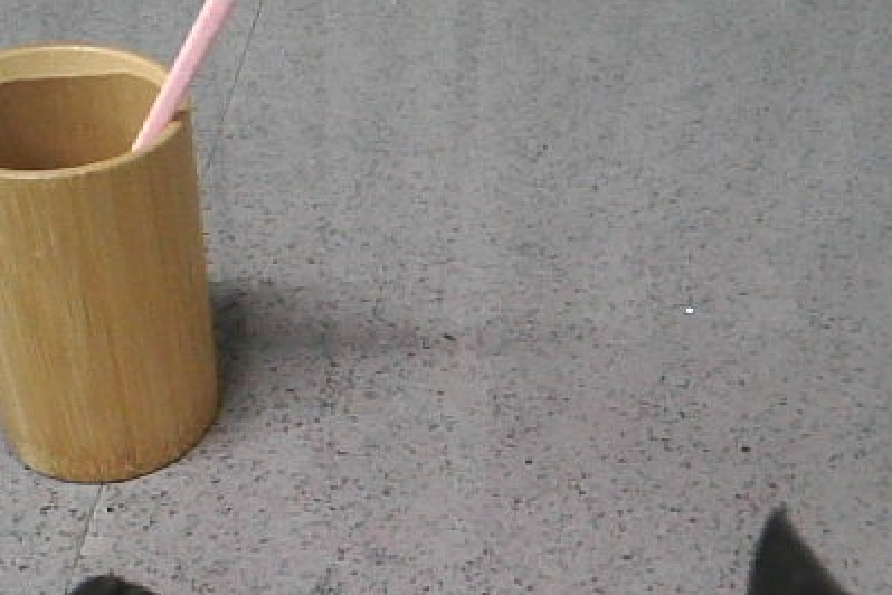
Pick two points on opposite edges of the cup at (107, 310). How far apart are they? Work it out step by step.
Actual span: about 15.1 cm
Edges: (26, 48), (156, 469)
Span in the image = sqrt((156 - 26)^2 + (469 - 48)^2) = 441 px
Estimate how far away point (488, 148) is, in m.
0.57
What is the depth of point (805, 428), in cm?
43.0
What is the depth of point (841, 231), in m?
0.53
